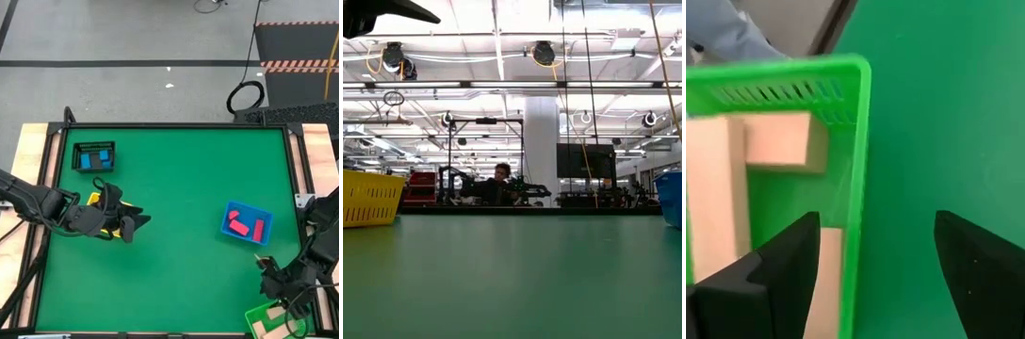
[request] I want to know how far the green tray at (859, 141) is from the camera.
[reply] 14.0 cm
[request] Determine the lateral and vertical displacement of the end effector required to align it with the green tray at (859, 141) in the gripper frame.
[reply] 0.5 cm to the left, then 1.9 cm up
